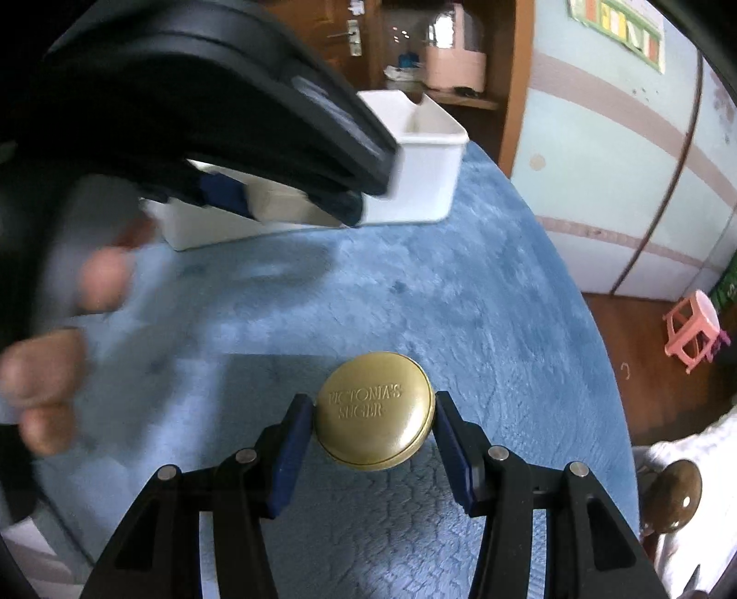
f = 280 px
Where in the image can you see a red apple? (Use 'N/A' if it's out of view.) N/A
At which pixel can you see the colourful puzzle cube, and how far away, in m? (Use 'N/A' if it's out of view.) N/A
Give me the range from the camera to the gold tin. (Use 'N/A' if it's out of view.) About 0.100 m from the camera.
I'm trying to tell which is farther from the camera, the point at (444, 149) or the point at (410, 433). The point at (444, 149) sits farther back.
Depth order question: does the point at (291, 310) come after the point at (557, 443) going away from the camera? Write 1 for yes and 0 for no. 1
